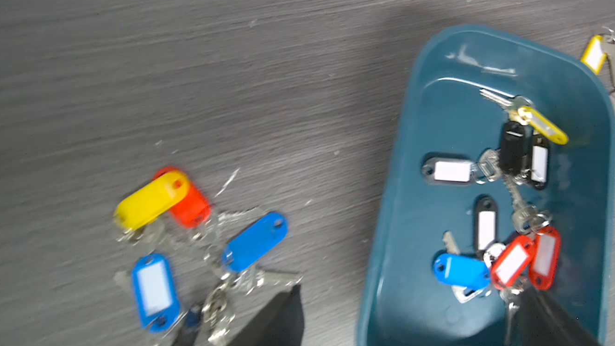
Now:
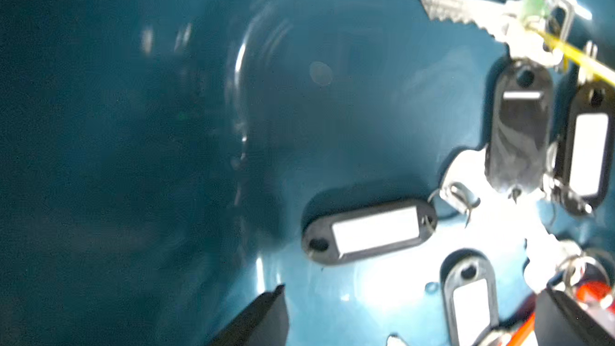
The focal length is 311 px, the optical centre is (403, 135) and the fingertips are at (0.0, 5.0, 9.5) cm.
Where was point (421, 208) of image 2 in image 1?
[471, 167]
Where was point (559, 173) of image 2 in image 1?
[528, 166]
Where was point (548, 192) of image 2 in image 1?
[523, 176]
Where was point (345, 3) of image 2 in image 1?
[456, 86]
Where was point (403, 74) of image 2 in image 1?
[471, 115]
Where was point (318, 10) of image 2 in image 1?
[448, 86]
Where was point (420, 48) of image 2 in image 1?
[477, 108]
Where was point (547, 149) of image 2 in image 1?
[523, 157]
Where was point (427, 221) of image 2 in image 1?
[472, 174]
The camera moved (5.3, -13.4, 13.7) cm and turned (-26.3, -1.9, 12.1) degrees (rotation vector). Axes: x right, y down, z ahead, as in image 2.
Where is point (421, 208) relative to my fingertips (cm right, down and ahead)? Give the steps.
Same point in image 1: (471, 167)
Lens distortion: small
Corrected for the turn = (471, 167) rotated by (26.3, 1.9, -12.1) degrees = (477, 2)
Disparity in y = 2 - 208 = -206 px
Pixels from centre = 2 - 135 = -133 px
Depth = (focal length * move down - pixels from centre * move ahead) / disparity = (311 * (-13.4) - (-133) * 13.7) / (-206) = (-4167.4 - (-1822.1)) / (-206) = -2345.3 / (-206) = 11.4 cm
Right of the camera ~ 0.7 cm
Down from the camera ~ 2.5 cm
From the fingertips = (right, down, depth) - fingertips = (0.7, 2.5, 11.4) - (0.0, 5.0, 9.5) = (0.7, -2.5, 1.9) cm
If I closed now, would that point be between the fingertips? no
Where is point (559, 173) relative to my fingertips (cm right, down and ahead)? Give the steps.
Same point in image 1: (528, 166)
Lens distortion: small
Corrected for the turn = (528, 166) rotated by (26.3, 1.9, -12.1) degrees = (539, -14)
Disparity in y = -14 - 173 = -187 px
Pixels from centre = -14 - 135 = -149 px
Depth = (focal length * move down - pixels from centre * move ahead) / disparity = (311 * (-13.4) - (-149) * 13.7) / (-187) = (-4167.4 - (-2041.3)) / (-187) = -2126.1 / (-187) = 11.4 cm
Right of the camera = (x - centre x) * depth / focal length = (559 - 403) * 11.4 / 311 = 5.7 cm
Down from the camera = (y - centre y) * depth / focal length = (173 - 135) * 11.4 / 311 = 1.4 cm
From the fingertips = (right, down, depth) - fingertips = (5.7, 1.4, 11.4) - (0.0, 5.0, 9.5) = (5.7, -3.6, 1.9) cm
If I closed now, would that point be between the fingertips? no
